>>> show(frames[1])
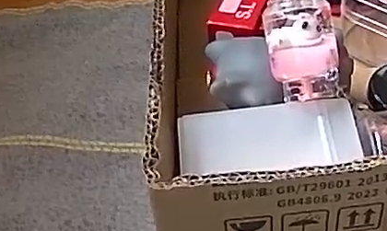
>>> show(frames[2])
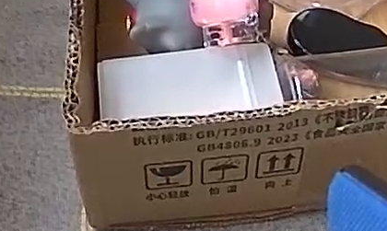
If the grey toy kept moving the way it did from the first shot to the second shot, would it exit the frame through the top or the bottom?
the top
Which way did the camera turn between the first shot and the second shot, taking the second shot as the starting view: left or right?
left
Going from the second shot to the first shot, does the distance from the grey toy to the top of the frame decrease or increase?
increase
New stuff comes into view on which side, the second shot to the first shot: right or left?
left
